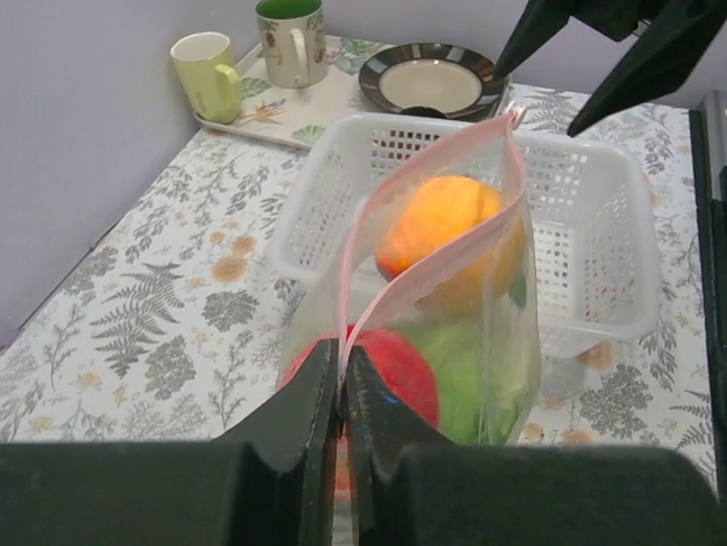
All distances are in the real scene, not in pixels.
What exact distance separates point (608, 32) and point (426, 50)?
576 mm

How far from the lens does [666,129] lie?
763 millimetres

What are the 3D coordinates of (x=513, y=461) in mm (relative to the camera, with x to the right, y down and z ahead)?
(10, 12, 32)

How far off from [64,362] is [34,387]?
0.120 ft

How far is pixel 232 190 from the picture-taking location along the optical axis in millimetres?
697

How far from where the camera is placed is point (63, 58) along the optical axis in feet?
1.824

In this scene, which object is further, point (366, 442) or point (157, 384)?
point (157, 384)

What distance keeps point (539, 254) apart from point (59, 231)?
1.877 ft

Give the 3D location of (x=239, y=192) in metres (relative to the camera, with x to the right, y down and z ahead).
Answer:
(-0.168, -0.109, 0.693)

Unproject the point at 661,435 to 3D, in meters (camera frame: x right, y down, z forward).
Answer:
(0.272, 0.148, 0.467)

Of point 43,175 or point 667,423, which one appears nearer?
point 667,423

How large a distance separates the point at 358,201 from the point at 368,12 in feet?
1.373

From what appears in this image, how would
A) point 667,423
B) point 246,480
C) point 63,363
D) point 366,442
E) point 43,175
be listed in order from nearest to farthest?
point 246,480, point 366,442, point 667,423, point 63,363, point 43,175

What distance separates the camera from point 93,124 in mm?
616

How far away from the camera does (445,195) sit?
0.862 feet

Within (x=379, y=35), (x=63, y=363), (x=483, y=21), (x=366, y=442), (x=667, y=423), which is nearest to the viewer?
(x=366, y=442)

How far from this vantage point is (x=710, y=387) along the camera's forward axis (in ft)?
1.642

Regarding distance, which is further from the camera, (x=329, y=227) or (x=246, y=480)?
(x=329, y=227)

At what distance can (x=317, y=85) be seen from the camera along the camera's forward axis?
0.847 meters

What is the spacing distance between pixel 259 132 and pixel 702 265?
1.991 feet

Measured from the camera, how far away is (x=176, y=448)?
0.032 meters

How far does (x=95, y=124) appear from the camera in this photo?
0.618 meters

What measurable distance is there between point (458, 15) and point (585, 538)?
0.935 m
